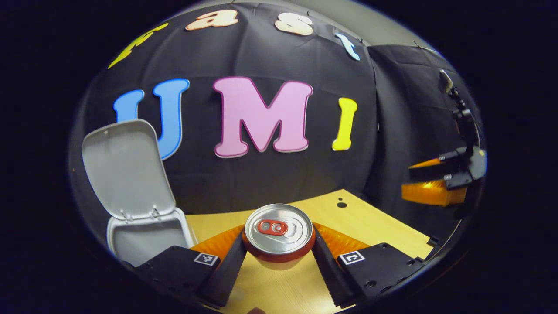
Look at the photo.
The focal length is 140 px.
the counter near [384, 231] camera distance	39.5 cm
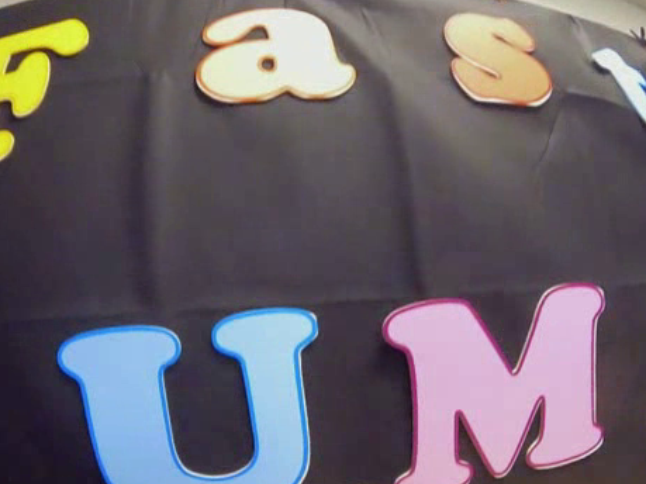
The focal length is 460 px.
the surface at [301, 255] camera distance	58.0 cm
